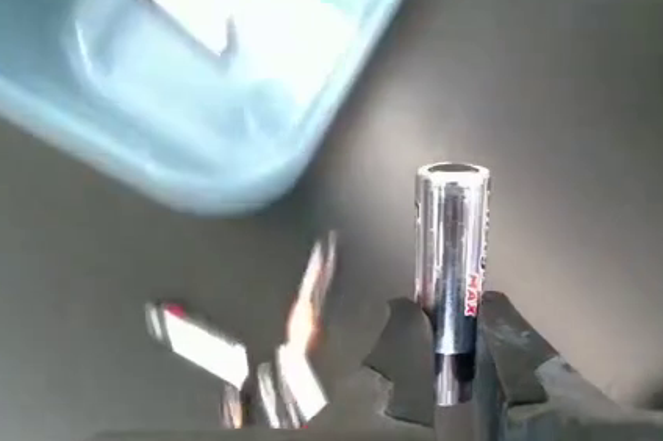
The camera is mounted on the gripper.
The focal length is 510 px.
Along its longest axis, the silver battery at (452, 185) measures 4 centimeters.
Looking through the camera, the silver battery at (452, 185) is about 9 centimeters away.
